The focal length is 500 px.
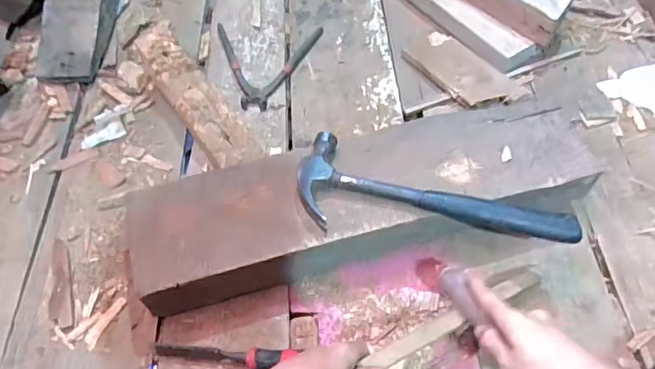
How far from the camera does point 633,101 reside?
80.1 cm

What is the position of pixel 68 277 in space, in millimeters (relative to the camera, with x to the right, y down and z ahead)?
(-339, 122, 659)

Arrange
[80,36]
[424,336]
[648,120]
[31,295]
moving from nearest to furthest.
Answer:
[424,336] → [31,295] → [648,120] → [80,36]

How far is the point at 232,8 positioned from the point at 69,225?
0.509m

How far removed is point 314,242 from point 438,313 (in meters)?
0.182

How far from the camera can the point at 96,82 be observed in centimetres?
85.4

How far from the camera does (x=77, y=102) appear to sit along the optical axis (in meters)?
0.838

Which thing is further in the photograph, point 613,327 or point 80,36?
point 80,36

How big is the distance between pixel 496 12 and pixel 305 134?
0.393m

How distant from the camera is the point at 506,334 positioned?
460mm

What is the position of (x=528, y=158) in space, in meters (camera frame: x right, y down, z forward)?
(0.251, -0.033, 0.628)

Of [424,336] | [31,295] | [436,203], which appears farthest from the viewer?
[31,295]

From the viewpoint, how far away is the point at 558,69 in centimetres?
84.3

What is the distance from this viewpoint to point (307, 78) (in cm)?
84.2

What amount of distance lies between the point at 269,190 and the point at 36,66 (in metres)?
0.529

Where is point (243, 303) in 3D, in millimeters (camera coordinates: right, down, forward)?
(-104, 147, 622)

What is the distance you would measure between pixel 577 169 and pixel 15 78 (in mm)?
889

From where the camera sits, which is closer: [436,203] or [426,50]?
[436,203]

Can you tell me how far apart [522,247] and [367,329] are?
0.241m

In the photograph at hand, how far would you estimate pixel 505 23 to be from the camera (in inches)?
33.39

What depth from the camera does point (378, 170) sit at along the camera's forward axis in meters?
0.640

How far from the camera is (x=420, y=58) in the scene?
2.803ft

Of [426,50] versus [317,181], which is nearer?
[317,181]
